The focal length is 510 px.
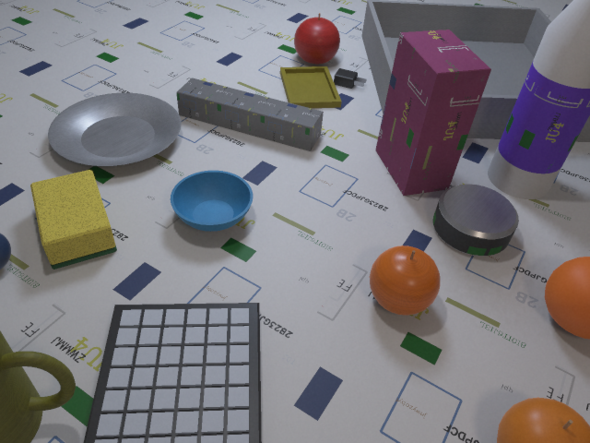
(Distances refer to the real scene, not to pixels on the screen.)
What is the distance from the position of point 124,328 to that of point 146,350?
0.033 m

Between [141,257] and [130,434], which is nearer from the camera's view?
[130,434]

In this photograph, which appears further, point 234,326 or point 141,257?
point 141,257

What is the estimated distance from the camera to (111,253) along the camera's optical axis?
521 millimetres

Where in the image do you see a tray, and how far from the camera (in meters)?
(310,87), 0.772 meters

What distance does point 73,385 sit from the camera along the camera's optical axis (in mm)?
364

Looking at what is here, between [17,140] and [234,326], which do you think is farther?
[17,140]

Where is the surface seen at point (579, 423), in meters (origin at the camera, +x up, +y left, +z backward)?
(-0.141, -0.198, -0.358)

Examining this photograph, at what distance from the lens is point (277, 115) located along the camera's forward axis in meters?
0.651

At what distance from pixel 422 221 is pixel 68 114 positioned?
46.4cm

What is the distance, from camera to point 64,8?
921 millimetres

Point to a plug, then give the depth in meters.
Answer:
(348, 78), 0.771 meters

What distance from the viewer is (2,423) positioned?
0.347 meters

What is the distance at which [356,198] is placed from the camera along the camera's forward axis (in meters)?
0.602

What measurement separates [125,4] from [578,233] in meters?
0.844

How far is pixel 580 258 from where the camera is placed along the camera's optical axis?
470mm

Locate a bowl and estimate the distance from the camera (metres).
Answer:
[211,199], 0.580 metres

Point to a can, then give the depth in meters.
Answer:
[475,220], 0.537 meters

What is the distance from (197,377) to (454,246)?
29.9cm

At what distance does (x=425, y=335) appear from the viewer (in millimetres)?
473

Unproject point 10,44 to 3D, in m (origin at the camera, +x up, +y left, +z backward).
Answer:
(0.281, 0.452, -0.816)
